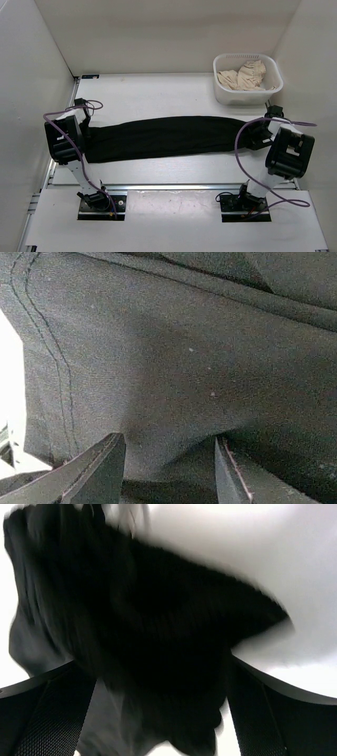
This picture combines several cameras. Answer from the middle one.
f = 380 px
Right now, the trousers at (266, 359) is 5.7 cm from the gripper tips.
